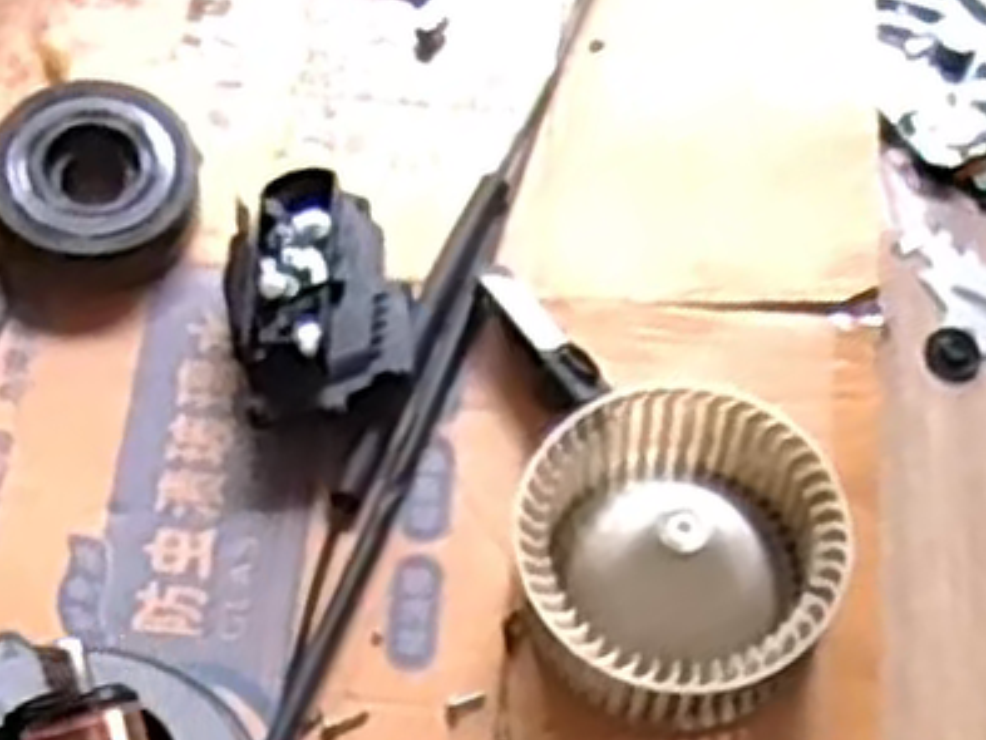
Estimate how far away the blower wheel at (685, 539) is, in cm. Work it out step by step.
Endpoints: (683, 387), (683, 733)
Actual span ≈ 15.5 cm
Apparent span = 733 - 387 = 346 px
Focal length ≈ 1730 px
Distance from the camera = focal length × actual span / apparent span = 1730 × 15.5 / 346 = 77.5 cm
